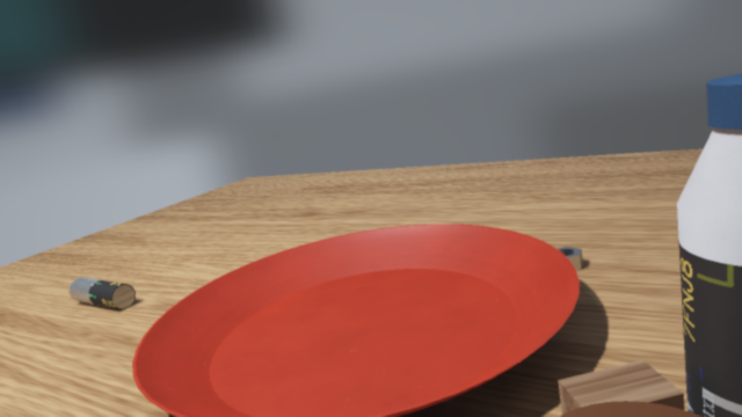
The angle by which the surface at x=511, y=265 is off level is 33°.
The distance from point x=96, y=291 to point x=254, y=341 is 19.1 cm.
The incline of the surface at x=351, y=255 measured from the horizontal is 33°.
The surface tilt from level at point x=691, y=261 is 90°.
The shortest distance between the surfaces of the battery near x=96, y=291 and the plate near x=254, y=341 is 10.1 cm.
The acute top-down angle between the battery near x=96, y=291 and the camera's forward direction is 52°.
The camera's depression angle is 14°.
